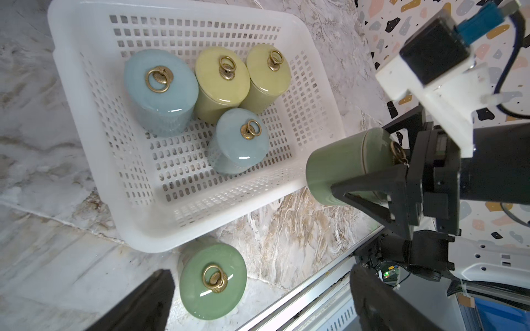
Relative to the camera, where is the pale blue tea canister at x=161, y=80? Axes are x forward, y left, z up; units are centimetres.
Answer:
(20.9, 11.4, 9.5)
